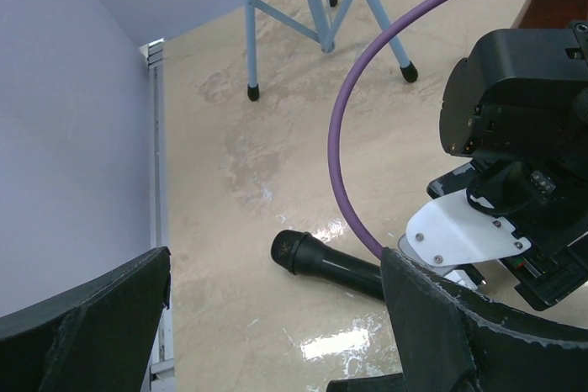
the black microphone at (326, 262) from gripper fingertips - 0.245 metres.
